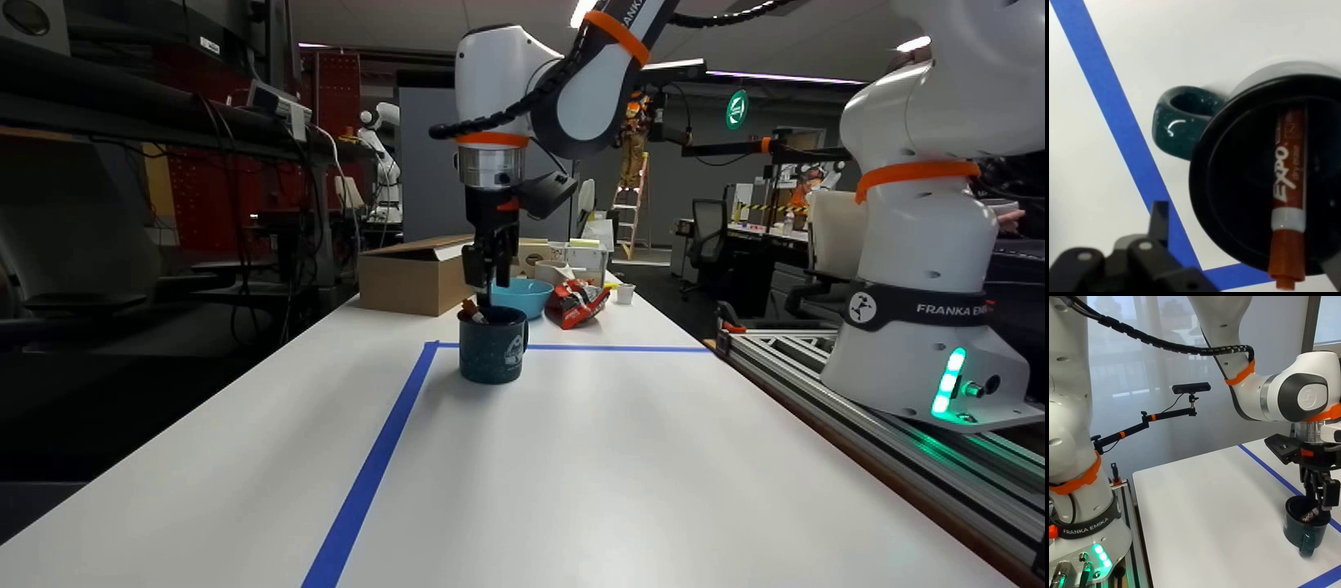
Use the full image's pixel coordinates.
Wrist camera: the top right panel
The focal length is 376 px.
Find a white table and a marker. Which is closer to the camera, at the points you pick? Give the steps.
White table: at (1052, 122), depth ~ 29.9 cm
Marker: at (1286, 199), depth ~ 19.2 cm
Compare the depths: 19.2 < 29.9
Closer: marker
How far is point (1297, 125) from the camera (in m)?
0.207
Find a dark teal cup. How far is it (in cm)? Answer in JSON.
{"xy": [1299, 83], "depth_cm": 16.2}
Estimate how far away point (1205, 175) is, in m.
0.187
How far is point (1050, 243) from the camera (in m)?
0.353
